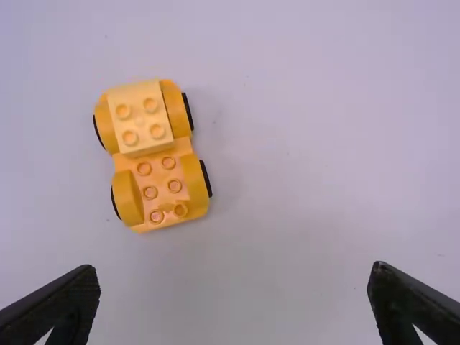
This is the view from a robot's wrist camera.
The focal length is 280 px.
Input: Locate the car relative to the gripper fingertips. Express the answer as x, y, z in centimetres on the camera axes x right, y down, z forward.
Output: (-5.1, -4.9, 8.7)
